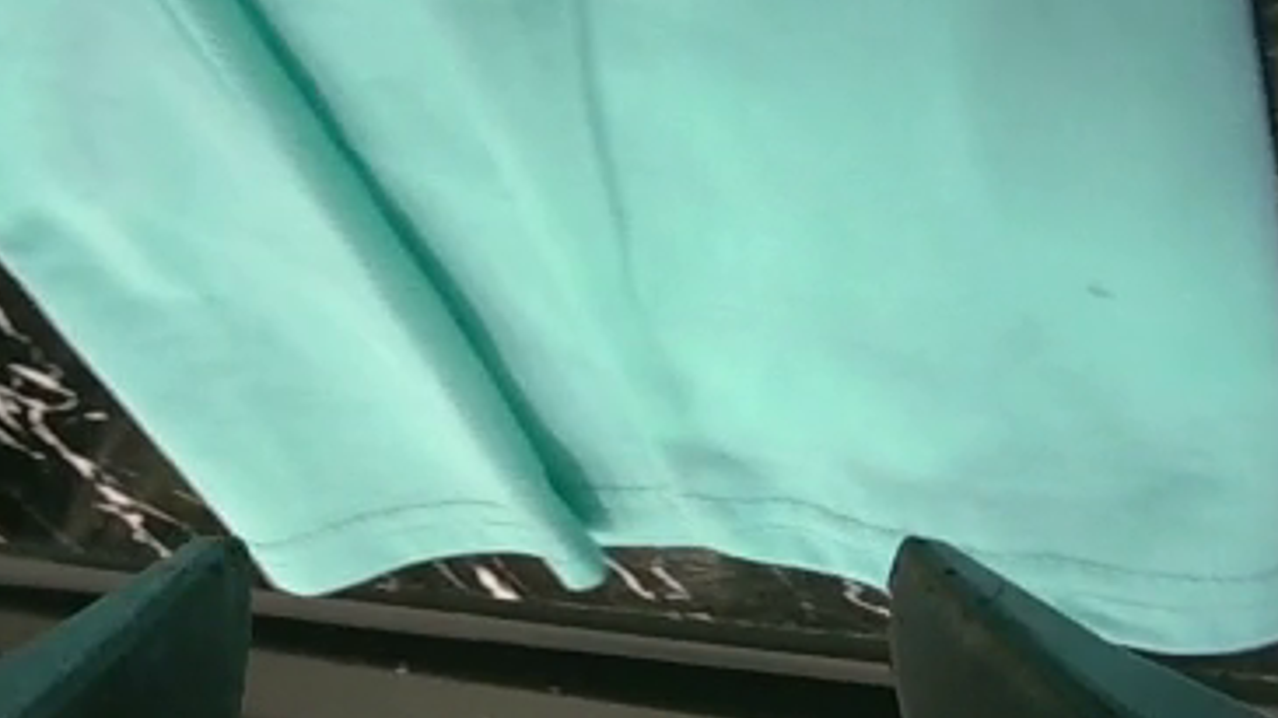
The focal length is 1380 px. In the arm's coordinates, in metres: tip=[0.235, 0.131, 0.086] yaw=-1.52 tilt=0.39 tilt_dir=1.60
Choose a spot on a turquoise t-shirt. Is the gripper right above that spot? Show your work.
Turquoise t-shirt: pixel (579, 40)
Going straight down, the gripper lands at: (766, 151)
Gap right in the picture ≈ -0.027 m
Gap up in the picture ≈ 0.012 m
Picture right, in the arm's axes = (cos(yaw), sin(yaw)) = (cos(-1.52), sin(-1.52)) = (0.051, -0.999)
Picture up, in the arm's axes = (-sin(yaw), cos(yaw)) = (0.999, 0.051)
Move = gap right × picture right + gap up × picture up = -0.027 × (0.051, -0.999) + 0.012 × (0.999, 0.051) = (0.011, 0.028) m
Target = tip + move = (0.235, 0.131) + (0.011, 0.028) = (0.246, 0.159) m
Length of the move = √(0.011² + 0.028²) = 0.030 m
Lined up (within 0.02 m)? 0.030 ≥ 0.02, so no
